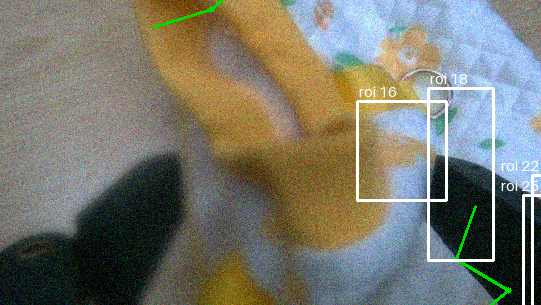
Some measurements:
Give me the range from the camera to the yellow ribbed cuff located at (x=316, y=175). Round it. 7 cm
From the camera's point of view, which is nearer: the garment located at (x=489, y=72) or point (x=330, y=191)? point (x=330, y=191)
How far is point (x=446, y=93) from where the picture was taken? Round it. 14 cm
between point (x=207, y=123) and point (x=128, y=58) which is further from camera point (x=128, y=58)
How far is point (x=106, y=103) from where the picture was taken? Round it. 13 cm
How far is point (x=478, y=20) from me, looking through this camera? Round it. 14 cm
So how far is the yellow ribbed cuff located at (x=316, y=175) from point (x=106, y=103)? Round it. 11 cm
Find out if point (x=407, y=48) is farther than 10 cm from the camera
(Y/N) Y
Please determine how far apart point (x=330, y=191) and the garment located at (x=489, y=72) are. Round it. 11 cm
